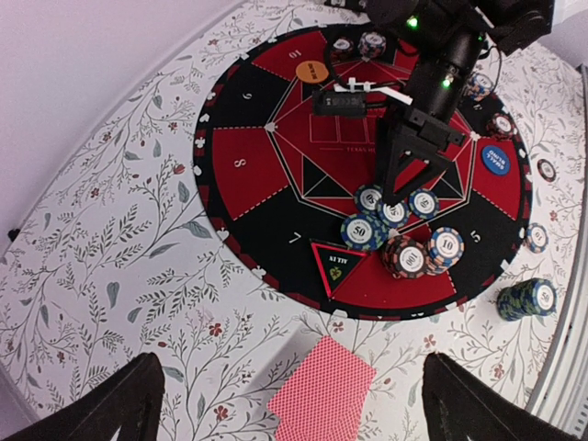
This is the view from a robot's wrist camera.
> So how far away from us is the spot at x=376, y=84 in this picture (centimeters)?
26.2 centimeters.
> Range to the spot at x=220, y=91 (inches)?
16.6 inches.
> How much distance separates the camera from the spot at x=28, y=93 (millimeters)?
287 millimeters.
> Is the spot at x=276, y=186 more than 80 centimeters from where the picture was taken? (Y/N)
N.
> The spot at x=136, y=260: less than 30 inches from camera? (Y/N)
Y.
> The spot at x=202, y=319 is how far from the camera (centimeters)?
31.1 centimeters.
